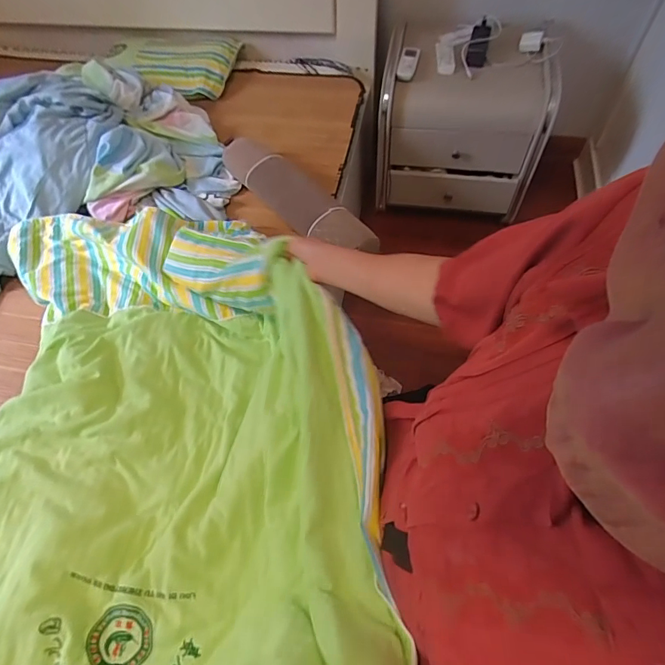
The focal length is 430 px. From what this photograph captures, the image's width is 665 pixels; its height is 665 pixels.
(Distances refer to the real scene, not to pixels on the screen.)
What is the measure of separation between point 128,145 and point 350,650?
1.126m

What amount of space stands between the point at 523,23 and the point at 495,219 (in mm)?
565

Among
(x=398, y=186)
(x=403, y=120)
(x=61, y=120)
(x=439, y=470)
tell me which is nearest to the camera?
(x=439, y=470)

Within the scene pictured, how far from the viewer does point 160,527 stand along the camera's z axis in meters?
0.678

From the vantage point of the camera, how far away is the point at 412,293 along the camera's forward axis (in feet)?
1.795

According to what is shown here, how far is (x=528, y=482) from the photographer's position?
28.4 cm

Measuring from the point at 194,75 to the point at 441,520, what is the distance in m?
1.468

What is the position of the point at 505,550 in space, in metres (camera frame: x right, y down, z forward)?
(0.116, 0.146, 0.288)

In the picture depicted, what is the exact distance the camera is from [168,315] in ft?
2.727

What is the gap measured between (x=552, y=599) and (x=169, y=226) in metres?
0.921

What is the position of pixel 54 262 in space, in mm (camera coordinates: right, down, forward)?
(-606, -153, 931)

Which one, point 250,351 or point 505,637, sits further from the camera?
point 250,351

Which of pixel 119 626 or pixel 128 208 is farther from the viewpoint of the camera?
pixel 128 208

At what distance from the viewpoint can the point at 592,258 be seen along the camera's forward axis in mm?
264

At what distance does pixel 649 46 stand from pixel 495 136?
1.408 ft

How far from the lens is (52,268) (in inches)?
36.14

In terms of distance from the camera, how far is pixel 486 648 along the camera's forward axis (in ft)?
0.909

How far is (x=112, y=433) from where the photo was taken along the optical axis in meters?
0.722

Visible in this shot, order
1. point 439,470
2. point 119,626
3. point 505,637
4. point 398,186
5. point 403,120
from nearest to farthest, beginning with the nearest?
point 505,637, point 439,470, point 119,626, point 403,120, point 398,186

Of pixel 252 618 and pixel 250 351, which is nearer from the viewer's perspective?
pixel 252 618

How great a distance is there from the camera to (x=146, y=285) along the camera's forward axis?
0.900 metres

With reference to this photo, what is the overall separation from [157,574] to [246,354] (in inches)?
14.96

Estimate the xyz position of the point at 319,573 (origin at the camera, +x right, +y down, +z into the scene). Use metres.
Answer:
(-0.016, 0.303, 0.538)
